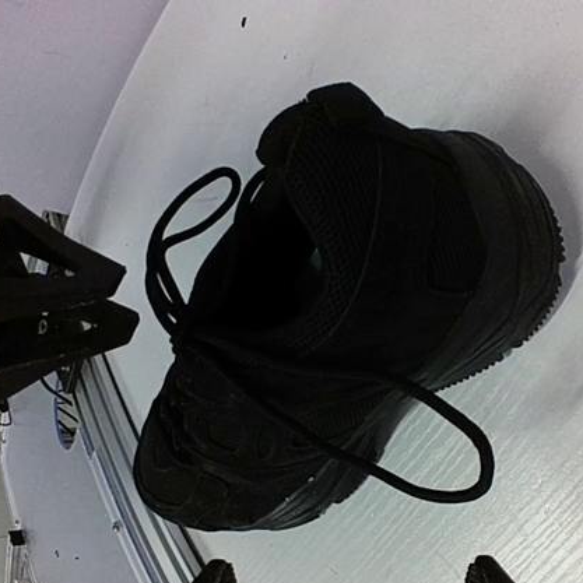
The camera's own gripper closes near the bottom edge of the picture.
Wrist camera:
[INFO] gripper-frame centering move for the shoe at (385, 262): 1cm right, 5cm up
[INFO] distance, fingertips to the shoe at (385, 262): 8cm
